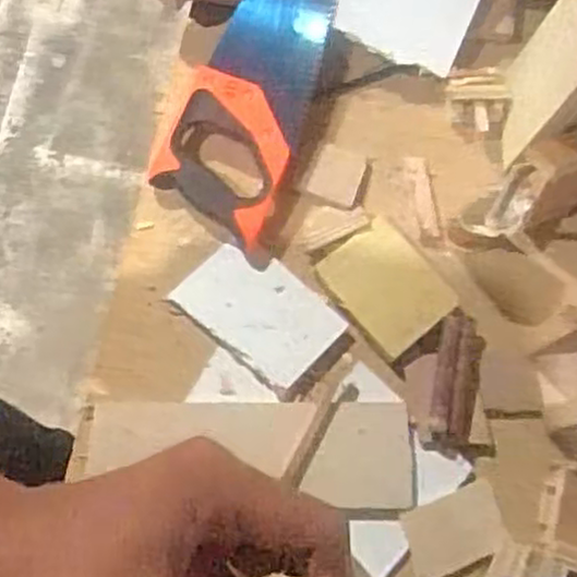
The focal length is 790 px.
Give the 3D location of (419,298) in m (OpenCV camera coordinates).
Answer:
(0.111, 0.007, 0.694)

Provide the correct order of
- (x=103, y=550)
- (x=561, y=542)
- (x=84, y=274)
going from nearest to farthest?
(x=103, y=550) → (x=561, y=542) → (x=84, y=274)

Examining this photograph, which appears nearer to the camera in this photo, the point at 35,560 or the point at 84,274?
the point at 35,560

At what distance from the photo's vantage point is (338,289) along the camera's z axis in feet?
2.280

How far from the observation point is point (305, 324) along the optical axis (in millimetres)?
683

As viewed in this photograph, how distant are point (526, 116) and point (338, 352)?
0.332m

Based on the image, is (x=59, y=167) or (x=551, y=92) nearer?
(x=551, y=92)

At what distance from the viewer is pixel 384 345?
26.91 inches

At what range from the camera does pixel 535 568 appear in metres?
0.588

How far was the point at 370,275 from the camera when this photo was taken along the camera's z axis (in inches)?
27.57

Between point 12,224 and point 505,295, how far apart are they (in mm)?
1112

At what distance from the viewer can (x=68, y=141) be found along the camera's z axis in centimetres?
160.3

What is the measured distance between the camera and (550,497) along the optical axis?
0.659 meters

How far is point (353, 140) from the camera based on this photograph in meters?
0.740

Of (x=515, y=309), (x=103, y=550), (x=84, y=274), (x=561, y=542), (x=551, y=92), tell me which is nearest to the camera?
(x=103, y=550)

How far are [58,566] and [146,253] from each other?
454mm

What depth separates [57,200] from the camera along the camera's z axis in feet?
5.122

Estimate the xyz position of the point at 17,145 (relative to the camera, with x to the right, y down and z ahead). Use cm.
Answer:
(-56.0, -29.5, 158.1)

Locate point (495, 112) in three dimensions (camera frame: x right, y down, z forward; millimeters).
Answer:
(194, -165, 750)

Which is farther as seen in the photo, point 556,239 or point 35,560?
point 556,239

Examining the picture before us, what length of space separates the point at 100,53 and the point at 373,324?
1232 millimetres

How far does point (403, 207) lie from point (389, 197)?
1.7 centimetres

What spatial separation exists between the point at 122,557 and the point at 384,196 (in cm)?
51.9
